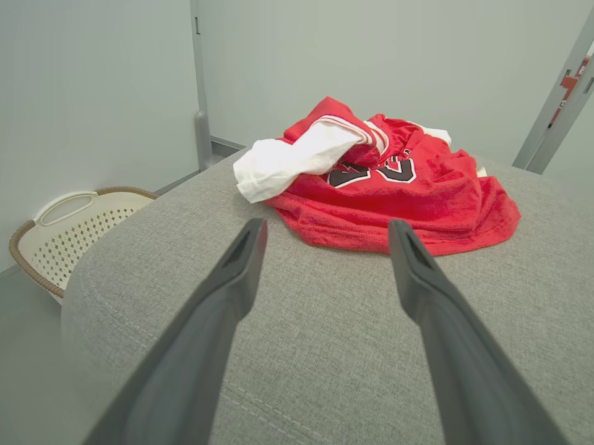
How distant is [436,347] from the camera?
0.07 m

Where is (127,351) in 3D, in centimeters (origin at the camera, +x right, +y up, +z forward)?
(-11.7, -8.9, 21.5)

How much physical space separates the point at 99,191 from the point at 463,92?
2.848ft

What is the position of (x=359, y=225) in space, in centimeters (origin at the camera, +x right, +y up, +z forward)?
(5.3, -0.3, 25.1)

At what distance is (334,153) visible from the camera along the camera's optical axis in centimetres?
26.9

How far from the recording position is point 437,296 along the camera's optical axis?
0.240 feet

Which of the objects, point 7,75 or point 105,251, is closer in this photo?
point 105,251

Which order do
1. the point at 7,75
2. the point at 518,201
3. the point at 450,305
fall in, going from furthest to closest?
the point at 7,75 → the point at 518,201 → the point at 450,305

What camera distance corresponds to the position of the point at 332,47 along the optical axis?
789mm

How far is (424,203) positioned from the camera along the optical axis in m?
0.27

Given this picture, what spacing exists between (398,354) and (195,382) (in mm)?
173

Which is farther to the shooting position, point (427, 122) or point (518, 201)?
point (427, 122)

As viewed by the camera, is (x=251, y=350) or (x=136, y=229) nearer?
(x=251, y=350)

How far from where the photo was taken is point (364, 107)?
83.3 cm

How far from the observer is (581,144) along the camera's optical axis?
0.64 metres

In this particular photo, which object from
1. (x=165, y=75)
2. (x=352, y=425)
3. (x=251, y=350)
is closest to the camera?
(x=352, y=425)

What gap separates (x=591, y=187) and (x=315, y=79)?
0.78m

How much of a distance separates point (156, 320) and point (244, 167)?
5.58 inches

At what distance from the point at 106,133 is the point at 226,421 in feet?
2.06

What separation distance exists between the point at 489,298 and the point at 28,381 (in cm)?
68.2

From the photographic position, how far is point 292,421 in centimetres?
17.8

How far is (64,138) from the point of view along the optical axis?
0.56 metres

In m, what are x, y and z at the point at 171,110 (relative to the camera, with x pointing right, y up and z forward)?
(-0.296, 0.266, 0.721)
